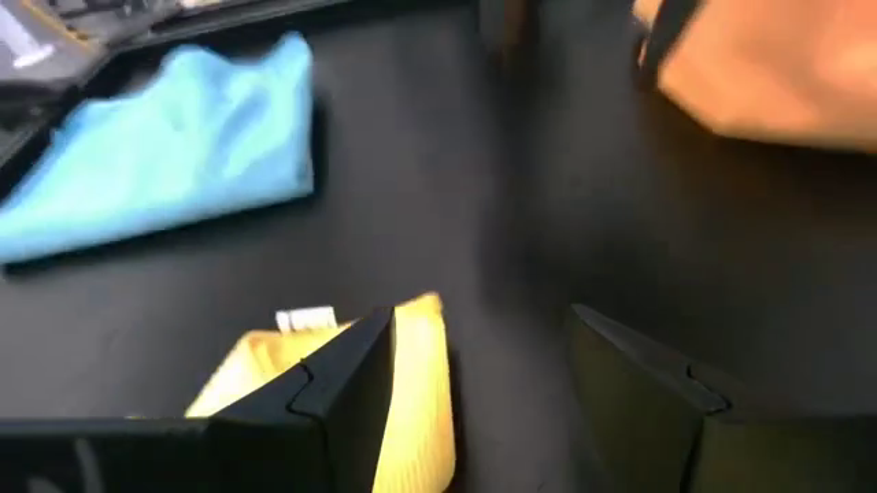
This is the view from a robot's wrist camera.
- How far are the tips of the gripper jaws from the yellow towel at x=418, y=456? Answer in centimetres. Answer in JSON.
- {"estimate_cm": 4.9}
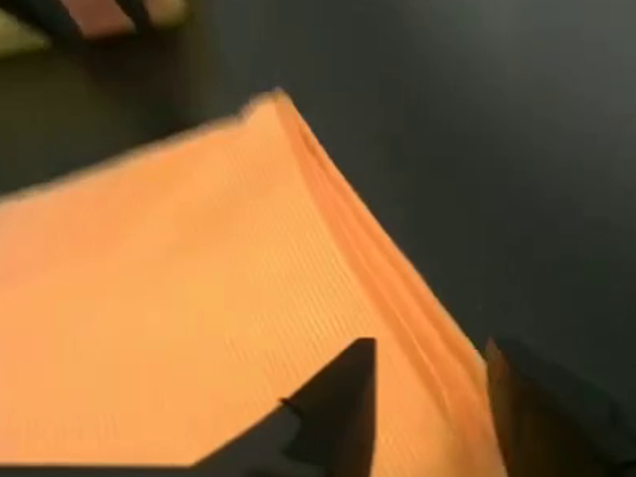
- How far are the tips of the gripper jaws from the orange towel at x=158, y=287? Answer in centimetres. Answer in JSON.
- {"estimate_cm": 12.4}
